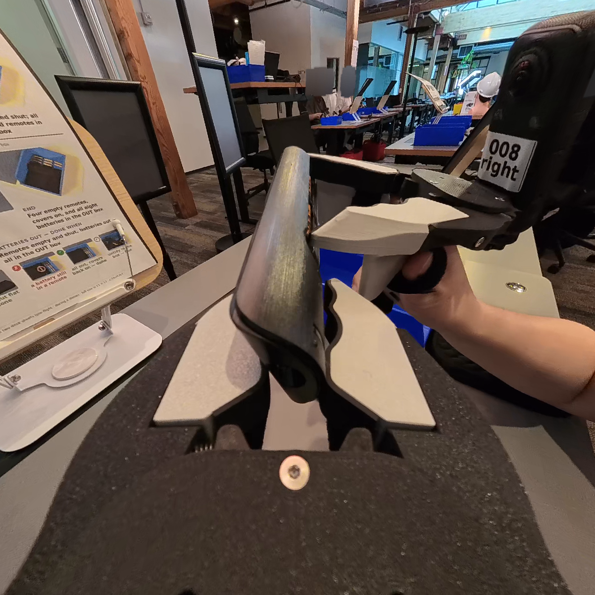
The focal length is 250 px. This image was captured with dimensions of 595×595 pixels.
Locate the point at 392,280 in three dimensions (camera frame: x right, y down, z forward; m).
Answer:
(0.061, -0.011, 0.159)

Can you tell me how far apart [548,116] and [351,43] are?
676.4 centimetres

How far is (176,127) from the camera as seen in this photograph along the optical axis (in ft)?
14.23

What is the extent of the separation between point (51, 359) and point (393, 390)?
1.881 ft

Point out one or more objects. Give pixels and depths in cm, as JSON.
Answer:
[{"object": "remote", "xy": [283, 267], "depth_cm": 7.6}]

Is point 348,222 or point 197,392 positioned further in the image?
point 348,222

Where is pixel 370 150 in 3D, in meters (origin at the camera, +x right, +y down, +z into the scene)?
(1.388, -2.791, 4.729)

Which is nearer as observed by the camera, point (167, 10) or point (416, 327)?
point (416, 327)

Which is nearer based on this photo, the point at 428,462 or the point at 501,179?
the point at 428,462

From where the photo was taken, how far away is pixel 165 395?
0.07 m

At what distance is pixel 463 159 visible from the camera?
0.72 metres

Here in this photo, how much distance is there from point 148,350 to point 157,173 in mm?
719

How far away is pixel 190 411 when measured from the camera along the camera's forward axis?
64mm

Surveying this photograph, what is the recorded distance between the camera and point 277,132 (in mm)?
1234

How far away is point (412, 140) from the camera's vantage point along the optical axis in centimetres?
187.3

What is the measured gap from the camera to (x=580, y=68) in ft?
0.39

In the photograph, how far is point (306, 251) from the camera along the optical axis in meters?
0.10

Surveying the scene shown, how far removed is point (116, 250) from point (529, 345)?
0.51 m
